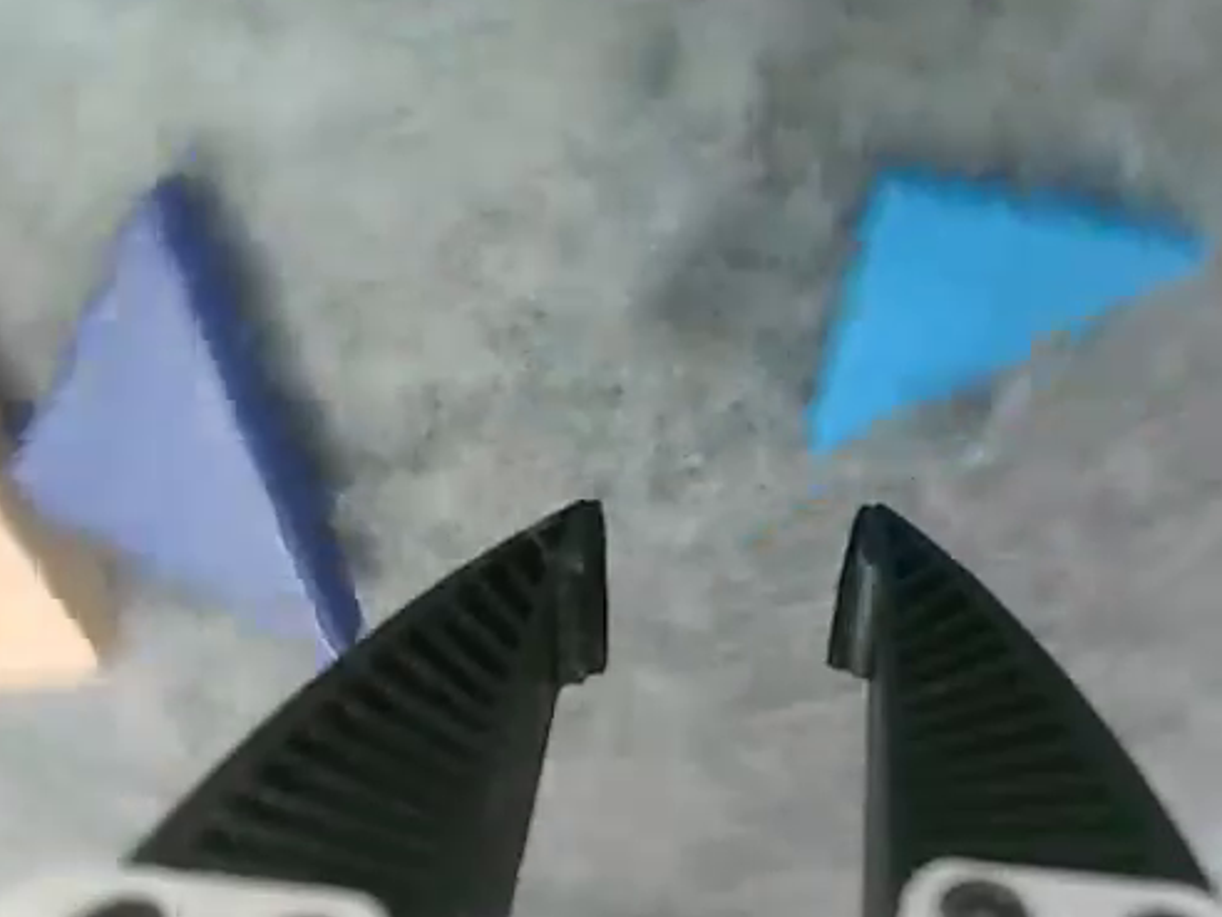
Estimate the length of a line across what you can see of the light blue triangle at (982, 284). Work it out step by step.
Physical size ≈ 2.3 cm
Endpoints: (930, 169), (1017, 362)
Size in pixels = √((1017 - 930)² + (362 - 169)²) = 212 px
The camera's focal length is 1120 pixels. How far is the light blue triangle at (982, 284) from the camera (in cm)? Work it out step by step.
Depth = focal length × physical size / size in pixels = 1120 × 2.3 / 212 = 12.2 cm
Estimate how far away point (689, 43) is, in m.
0.114
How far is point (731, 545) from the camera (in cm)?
14.9
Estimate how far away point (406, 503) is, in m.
0.149
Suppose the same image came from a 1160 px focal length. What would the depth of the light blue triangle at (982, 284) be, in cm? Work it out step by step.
Depth = focal length × physical size / size in pixels = 1160 × 2.3 / 212 = 12.6 cm
